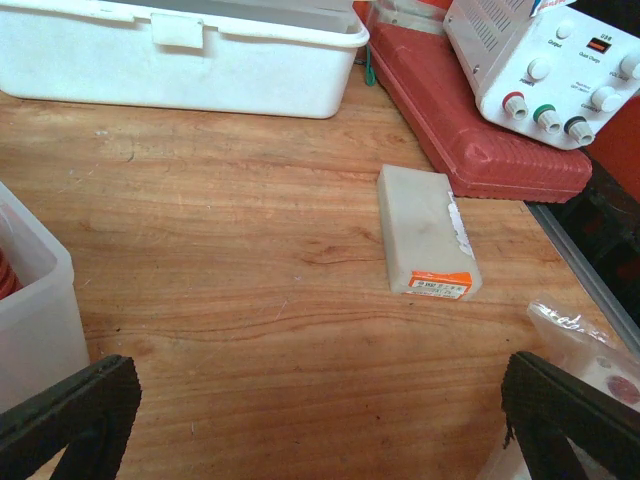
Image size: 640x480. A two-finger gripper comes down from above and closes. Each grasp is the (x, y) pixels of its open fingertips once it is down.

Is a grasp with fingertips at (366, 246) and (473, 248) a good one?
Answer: Yes

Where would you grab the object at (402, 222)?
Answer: [[362, 232], [471, 240]]

